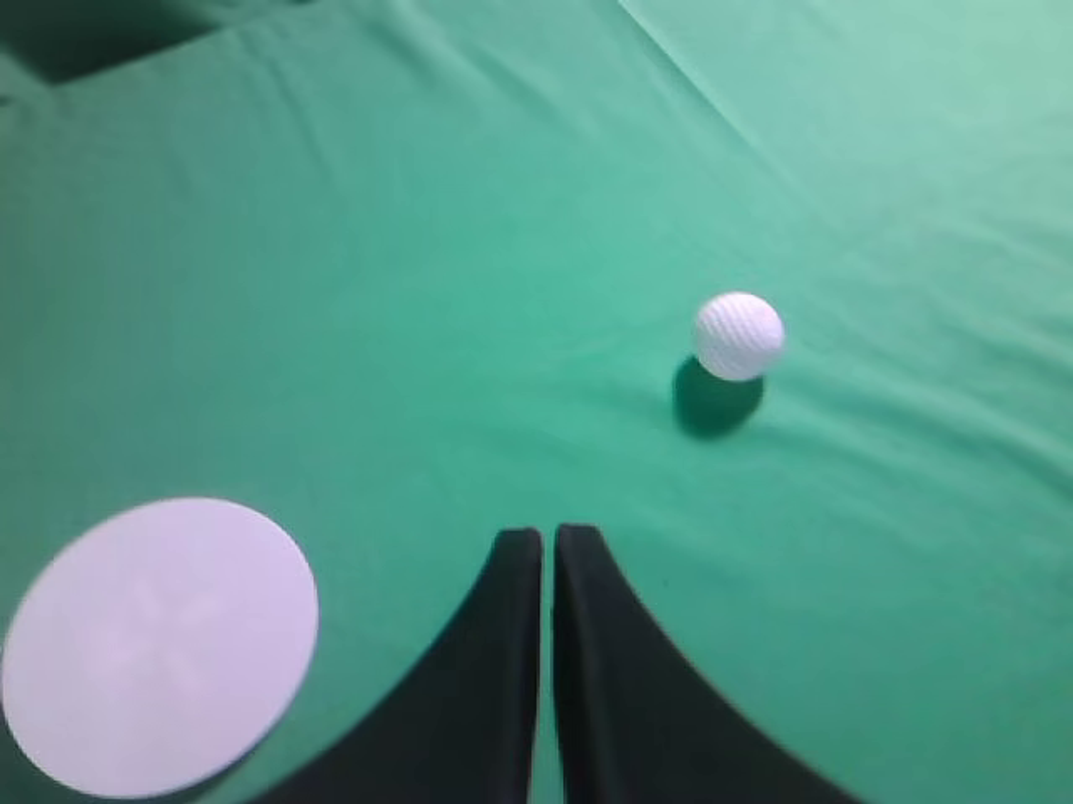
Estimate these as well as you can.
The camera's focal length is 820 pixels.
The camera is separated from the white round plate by 33.1 cm.
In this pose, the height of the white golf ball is 4.0 cm.
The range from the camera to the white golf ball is 35.4 cm.
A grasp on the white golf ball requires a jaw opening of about 3.7 cm.
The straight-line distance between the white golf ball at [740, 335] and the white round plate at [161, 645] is 26.8 cm.
